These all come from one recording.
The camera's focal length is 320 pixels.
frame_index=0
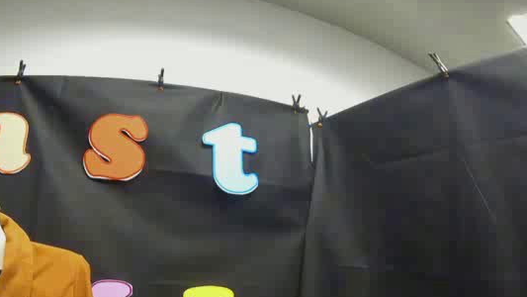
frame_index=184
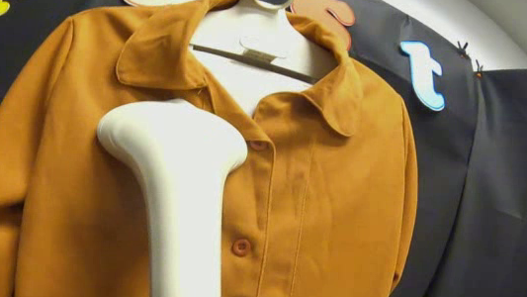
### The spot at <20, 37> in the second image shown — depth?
Around 54.0 cm

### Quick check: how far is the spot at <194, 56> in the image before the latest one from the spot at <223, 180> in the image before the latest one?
Around 60.4 cm

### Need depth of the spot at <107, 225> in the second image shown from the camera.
Around 21.3 cm

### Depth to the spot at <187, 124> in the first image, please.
Around 106.0 cm

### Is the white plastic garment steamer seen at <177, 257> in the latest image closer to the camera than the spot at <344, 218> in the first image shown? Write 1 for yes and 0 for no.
1

